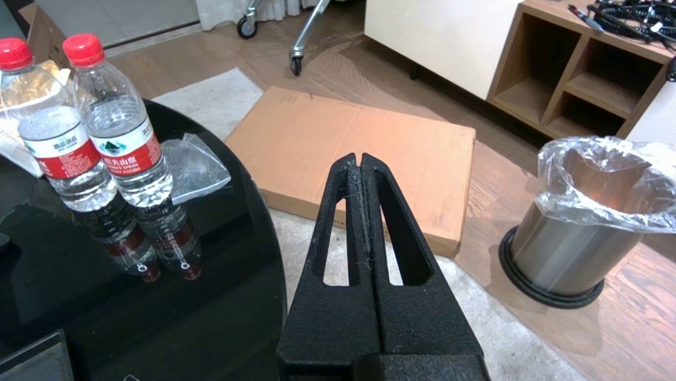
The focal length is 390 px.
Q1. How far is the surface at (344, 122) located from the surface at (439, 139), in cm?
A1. 29.4 cm

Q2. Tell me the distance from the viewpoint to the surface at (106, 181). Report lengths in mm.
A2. 436 mm

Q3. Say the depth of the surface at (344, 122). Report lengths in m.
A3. 1.228 m

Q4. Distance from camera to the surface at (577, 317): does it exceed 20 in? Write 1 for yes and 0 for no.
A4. 1

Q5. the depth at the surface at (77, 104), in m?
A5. 0.358 m

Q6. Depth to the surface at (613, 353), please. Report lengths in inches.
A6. 31.7 in

